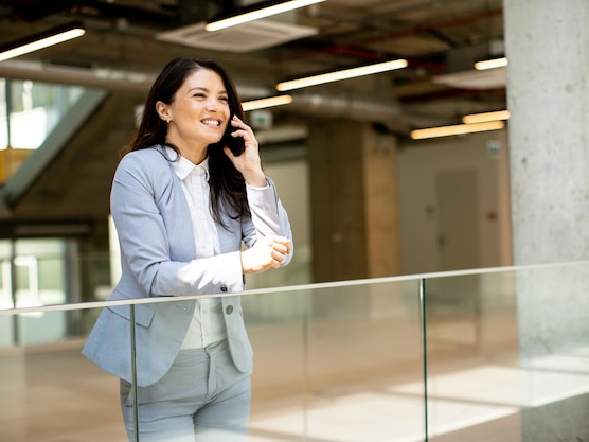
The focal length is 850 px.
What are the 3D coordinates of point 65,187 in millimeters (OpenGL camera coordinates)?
(-3733, 552, -13813)

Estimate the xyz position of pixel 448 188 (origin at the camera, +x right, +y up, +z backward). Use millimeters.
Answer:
(3190, 680, -17562)

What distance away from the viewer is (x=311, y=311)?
4684 millimetres

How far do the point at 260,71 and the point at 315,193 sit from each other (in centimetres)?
291

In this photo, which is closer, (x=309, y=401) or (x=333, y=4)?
(x=309, y=401)

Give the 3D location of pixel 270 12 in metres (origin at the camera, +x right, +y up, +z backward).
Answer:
(-0.18, 1.56, -6.33)

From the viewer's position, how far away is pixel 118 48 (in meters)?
11.8

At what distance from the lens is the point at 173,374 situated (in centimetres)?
200

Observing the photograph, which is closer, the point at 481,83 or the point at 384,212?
the point at 481,83

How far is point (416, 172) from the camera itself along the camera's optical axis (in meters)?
18.2

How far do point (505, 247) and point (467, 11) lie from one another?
24.5 ft

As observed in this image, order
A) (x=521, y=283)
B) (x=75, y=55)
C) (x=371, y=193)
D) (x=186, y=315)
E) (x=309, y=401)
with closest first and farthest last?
(x=186, y=315), (x=309, y=401), (x=521, y=283), (x=75, y=55), (x=371, y=193)

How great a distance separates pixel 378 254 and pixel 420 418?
11357 mm

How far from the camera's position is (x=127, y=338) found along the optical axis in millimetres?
2027

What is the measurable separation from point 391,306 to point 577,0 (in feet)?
8.50

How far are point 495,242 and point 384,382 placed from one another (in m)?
13.9

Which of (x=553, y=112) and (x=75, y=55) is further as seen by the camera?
(x=75, y=55)

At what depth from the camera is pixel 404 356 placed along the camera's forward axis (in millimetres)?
4062

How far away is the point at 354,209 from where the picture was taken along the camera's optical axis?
14609 mm

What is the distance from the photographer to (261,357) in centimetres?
264

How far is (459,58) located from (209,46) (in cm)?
316

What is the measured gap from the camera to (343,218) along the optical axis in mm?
14766

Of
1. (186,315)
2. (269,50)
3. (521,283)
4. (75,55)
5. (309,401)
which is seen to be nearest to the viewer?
(186,315)
